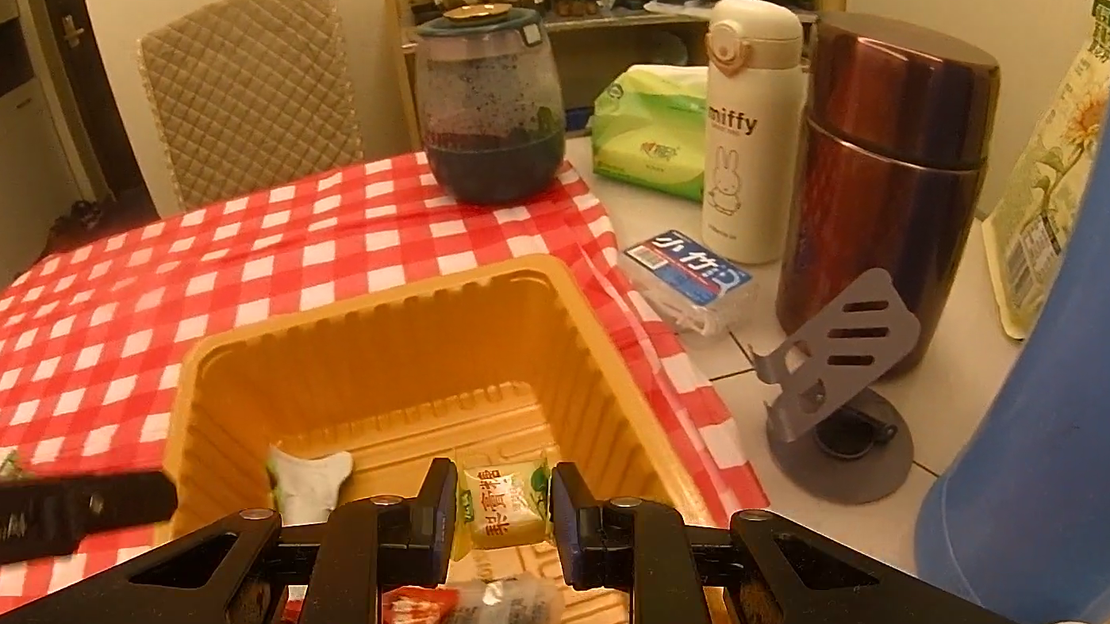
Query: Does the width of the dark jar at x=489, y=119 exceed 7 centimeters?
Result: yep
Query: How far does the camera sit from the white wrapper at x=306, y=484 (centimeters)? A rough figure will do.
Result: about 27 centimeters
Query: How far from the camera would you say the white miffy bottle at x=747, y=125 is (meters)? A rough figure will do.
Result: about 0.34 meters
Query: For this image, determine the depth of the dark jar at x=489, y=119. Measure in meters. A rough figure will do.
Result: about 0.45 meters
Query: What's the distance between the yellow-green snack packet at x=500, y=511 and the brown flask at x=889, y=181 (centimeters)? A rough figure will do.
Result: about 25 centimeters
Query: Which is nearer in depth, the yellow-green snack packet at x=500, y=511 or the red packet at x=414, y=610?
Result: the yellow-green snack packet
